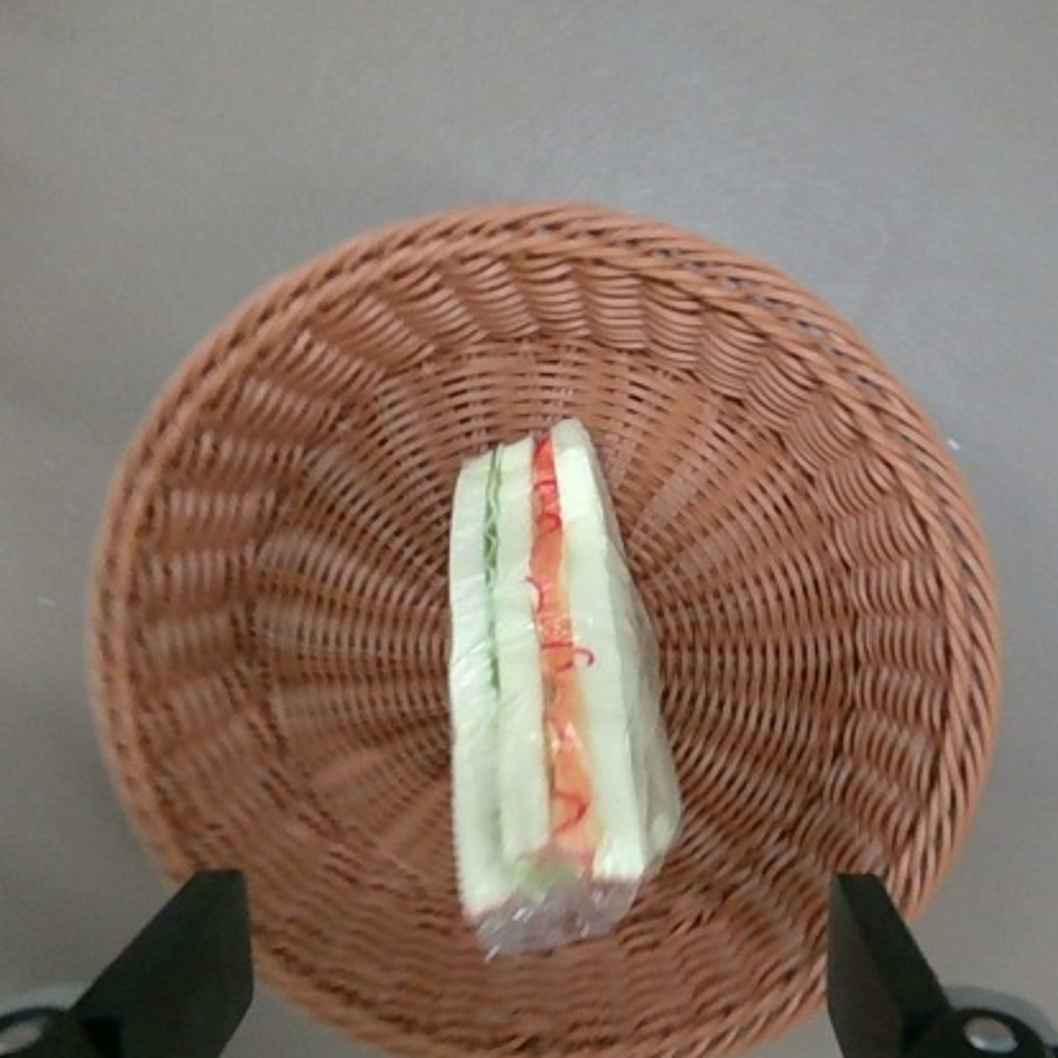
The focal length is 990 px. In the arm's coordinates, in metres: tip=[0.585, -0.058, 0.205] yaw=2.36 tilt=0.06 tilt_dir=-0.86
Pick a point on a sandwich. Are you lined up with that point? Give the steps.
Sandwich: pixel (543, 686)
Spot straight below the gripper: (596, 705)
Error right in the picture ~ -0.014 m
Error up in the picture ~ 0.004 m
Picture right, in the arm's axes = (cos(yaw), sin(yaw)) = (cos(2.36), sin(2.36)) = (-0.710, 0.704)
Picture up, in the arm's axes = (-sin(yaw), cos(yaw)) = (-0.704, -0.710)
Move = error right * picture right + error up * picture up = -0.014 * (-0.710, 0.704) + 0.004 * (-0.704, -0.710) = (0.007, -0.013) m
New position = tip + move = (0.585, -0.058) + (0.007, -0.013) = (0.592, -0.071) m
Distance to move = sqrt(0.007**2 + (-0.013)**2) = 0.015 m
Lined up (within 0.02 m)? 0.015 < 0.02, so yes
